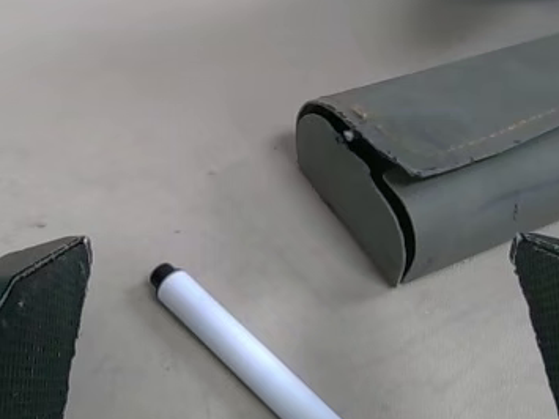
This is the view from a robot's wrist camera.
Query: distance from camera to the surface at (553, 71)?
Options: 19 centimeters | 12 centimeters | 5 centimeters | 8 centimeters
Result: 19 centimeters
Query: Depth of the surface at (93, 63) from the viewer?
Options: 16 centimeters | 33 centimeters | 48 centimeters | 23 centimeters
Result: 23 centimeters
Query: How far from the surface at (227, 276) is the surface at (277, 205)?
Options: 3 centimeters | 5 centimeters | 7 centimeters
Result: 3 centimeters
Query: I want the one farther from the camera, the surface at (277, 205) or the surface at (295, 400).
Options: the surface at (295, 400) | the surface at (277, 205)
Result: the surface at (277, 205)
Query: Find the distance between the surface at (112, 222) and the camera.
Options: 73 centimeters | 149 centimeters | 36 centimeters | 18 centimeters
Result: 18 centimeters
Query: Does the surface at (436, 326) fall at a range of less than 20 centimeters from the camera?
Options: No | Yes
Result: Yes
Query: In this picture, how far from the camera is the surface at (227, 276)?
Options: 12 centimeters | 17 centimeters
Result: 17 centimeters
